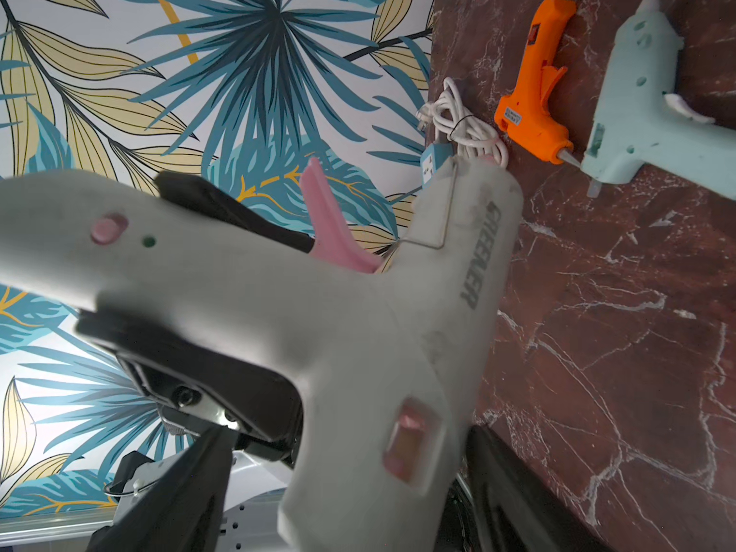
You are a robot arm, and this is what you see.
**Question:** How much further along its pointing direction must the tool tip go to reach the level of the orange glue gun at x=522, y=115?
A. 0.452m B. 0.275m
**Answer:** B. 0.275m

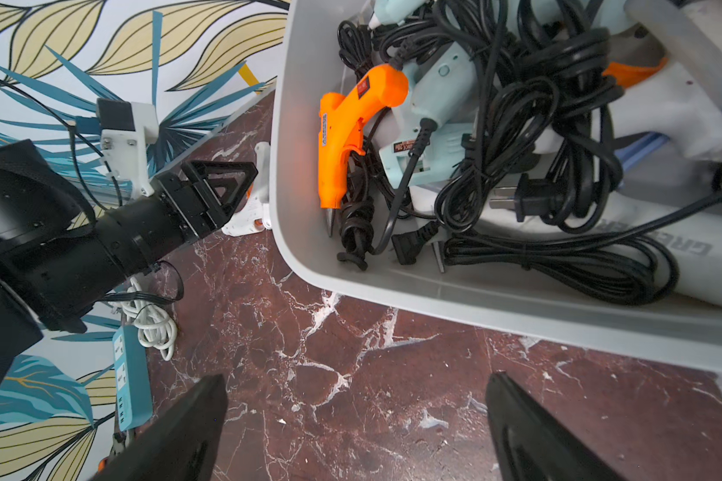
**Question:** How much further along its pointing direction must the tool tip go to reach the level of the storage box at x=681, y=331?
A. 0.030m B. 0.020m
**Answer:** A. 0.030m

